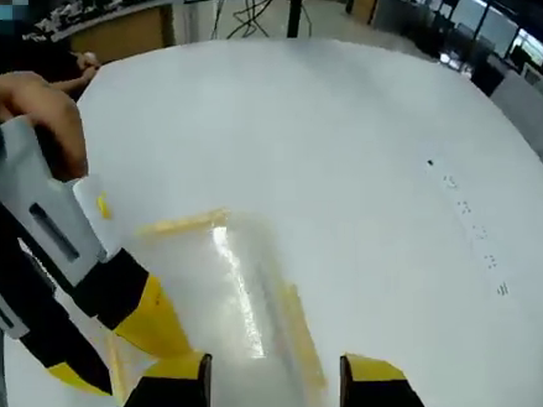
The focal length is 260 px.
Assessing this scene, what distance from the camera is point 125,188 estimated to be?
26.8cm

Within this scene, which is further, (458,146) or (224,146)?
(458,146)

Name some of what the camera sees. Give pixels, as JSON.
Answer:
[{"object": "clear plastic food container", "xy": [235, 349]}]

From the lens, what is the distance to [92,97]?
405 millimetres

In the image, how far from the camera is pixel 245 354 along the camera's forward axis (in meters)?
0.18

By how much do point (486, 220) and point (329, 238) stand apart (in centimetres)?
25.9

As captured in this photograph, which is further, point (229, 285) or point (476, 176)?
point (476, 176)

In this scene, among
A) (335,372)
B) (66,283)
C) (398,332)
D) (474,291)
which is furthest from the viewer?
(474,291)

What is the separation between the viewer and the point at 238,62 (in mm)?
476

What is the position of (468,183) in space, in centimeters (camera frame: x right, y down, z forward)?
(30.5, -4.3, 32.5)

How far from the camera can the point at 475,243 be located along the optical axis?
0.852 ft

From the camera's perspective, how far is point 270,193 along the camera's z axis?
27.3cm

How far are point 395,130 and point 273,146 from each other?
0.671 ft

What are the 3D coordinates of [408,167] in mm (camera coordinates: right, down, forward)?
(187, -55, 323)

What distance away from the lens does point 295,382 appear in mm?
166

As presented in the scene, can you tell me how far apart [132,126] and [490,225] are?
0.54 meters

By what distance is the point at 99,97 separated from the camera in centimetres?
40.2

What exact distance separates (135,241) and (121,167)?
0.12 meters
